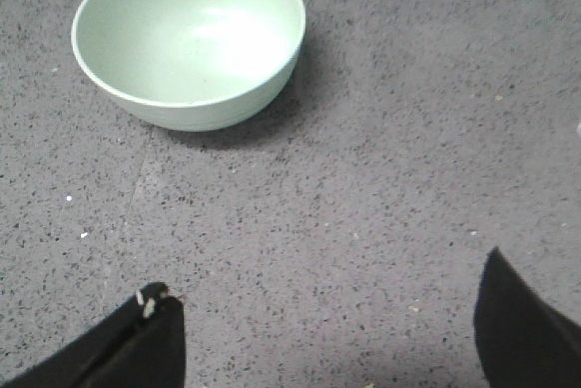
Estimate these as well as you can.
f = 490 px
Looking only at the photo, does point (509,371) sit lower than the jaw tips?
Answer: yes
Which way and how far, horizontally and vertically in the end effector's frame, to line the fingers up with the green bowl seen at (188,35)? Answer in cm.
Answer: 9.2 to the left and 4.5 up
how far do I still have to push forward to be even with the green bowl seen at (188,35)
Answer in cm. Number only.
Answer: 26.4
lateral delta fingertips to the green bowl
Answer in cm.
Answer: 9.2 to the left
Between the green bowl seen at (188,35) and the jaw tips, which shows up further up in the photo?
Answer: the green bowl seen at (188,35)
